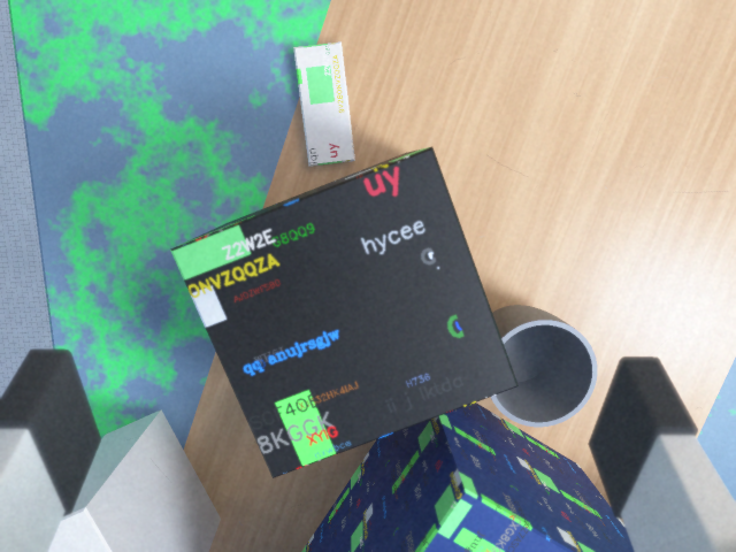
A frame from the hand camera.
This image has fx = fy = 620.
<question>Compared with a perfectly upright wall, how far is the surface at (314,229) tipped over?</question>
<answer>Around 90 deg.</answer>
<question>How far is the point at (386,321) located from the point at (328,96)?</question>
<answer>Around 12.3 cm.</answer>
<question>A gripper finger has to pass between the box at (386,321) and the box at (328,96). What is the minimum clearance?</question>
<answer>Around 0.5 cm.</answer>
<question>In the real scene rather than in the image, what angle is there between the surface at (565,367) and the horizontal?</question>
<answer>Around 85 deg.</answer>
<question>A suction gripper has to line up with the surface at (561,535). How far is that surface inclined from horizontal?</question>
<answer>Around 90 deg.</answer>
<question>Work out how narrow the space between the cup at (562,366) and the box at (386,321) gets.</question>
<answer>Around 0.4 cm.</answer>
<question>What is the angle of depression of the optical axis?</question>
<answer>Around 80 deg.</answer>
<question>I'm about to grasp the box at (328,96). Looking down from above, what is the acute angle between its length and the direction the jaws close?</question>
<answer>Around 82 deg.</answer>
